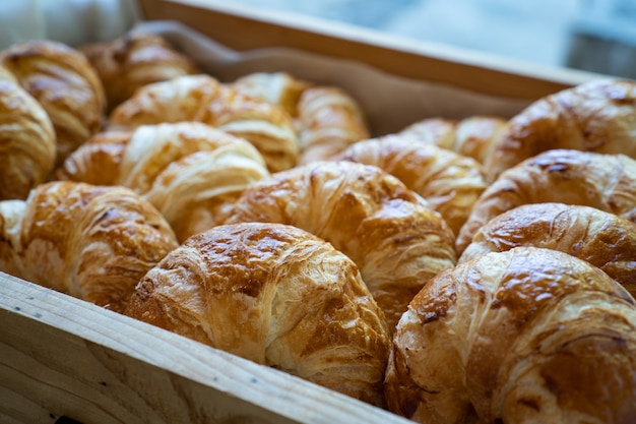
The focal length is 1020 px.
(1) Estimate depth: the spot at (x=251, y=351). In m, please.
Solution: 0.448
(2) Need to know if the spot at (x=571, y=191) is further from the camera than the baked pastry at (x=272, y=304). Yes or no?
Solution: Yes
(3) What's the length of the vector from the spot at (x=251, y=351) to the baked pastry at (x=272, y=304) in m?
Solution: 0.023
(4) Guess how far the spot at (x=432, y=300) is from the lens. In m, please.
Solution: 0.439
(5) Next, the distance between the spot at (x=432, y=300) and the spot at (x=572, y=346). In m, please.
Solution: 0.066
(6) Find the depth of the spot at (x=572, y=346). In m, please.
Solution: 0.400
